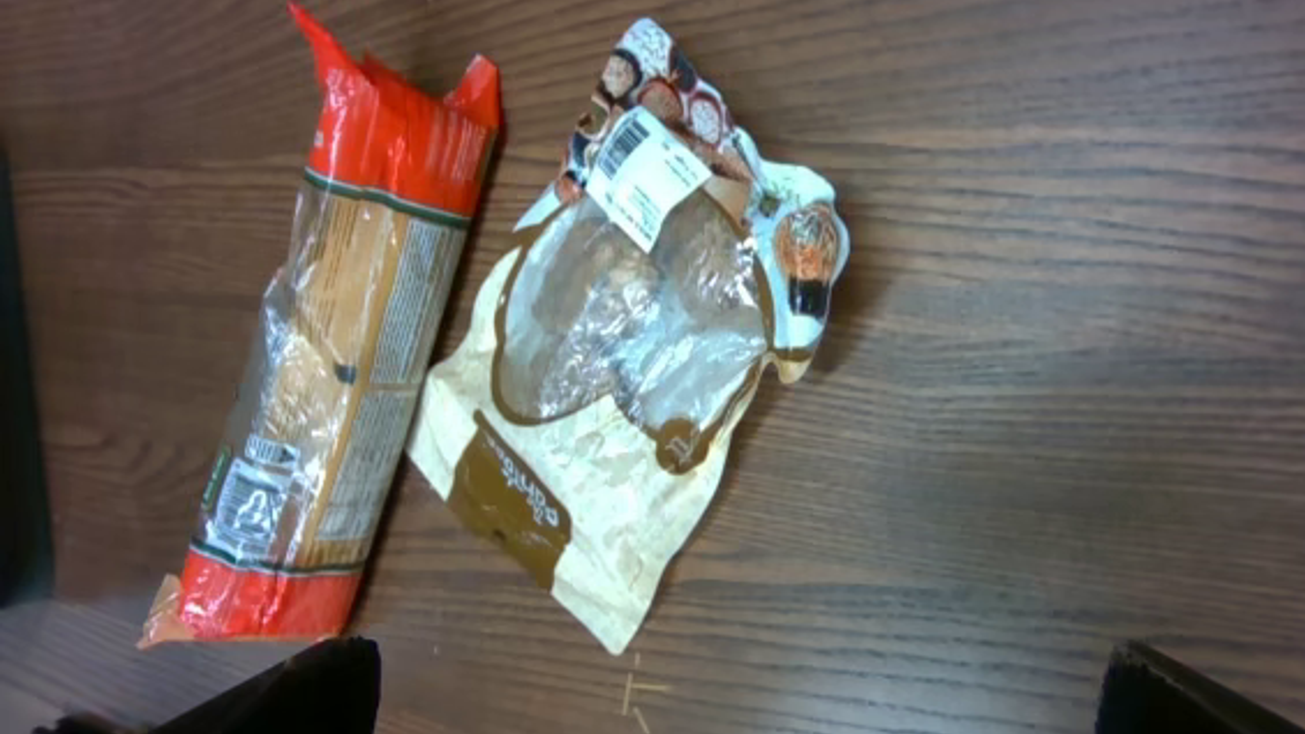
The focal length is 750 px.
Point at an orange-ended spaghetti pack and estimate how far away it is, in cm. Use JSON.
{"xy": [264, 585], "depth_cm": 34.6}
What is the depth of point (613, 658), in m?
0.338
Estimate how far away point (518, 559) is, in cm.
33.9
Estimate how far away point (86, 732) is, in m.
0.494
